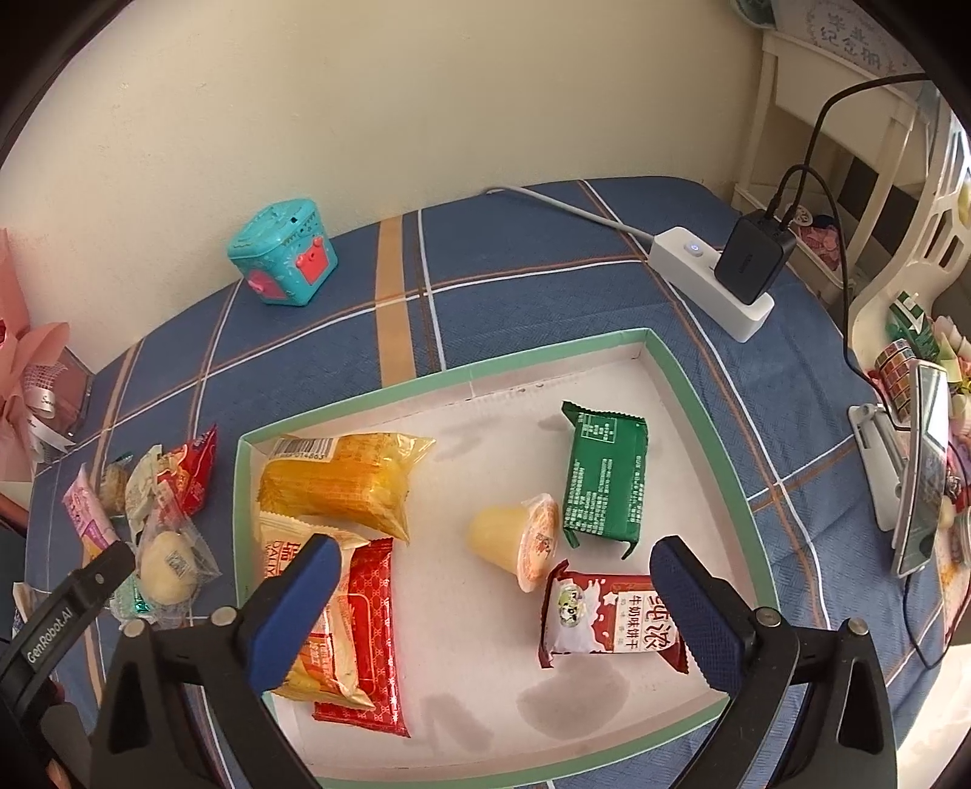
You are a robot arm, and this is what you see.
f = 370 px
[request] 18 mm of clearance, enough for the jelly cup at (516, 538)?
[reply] no
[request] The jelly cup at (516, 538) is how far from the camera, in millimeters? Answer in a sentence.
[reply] The estimated depth of the jelly cup at (516, 538) from the camera is 159 mm.
